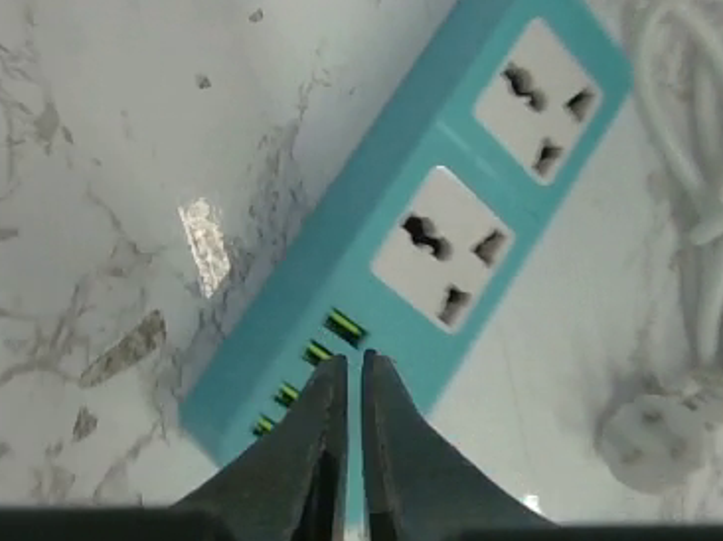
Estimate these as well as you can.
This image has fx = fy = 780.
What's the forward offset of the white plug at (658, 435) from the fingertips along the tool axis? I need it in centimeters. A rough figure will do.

The white plug at (658, 435) is 5 cm ahead.

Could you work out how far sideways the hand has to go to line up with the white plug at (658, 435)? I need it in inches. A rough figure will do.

Maybe 4 in right.

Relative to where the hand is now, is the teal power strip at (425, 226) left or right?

Pretty sure it's right.

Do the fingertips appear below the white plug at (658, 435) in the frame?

No.

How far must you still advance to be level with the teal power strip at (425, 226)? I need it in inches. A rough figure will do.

The teal power strip at (425, 226) is 2 in ahead.

